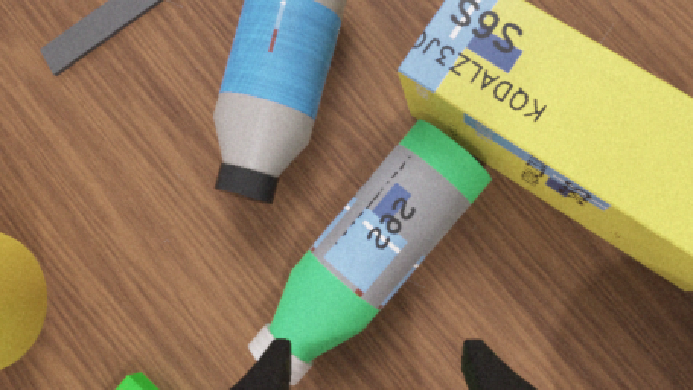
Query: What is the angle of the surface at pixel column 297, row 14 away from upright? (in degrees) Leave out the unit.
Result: 66
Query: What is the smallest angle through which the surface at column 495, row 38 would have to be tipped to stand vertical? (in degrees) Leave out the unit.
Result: 90
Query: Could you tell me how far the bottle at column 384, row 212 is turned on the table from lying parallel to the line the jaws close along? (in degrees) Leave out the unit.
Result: 49
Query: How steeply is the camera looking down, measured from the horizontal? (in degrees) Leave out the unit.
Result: 78
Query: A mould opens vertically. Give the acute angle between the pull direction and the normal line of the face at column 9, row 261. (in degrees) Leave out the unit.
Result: 85
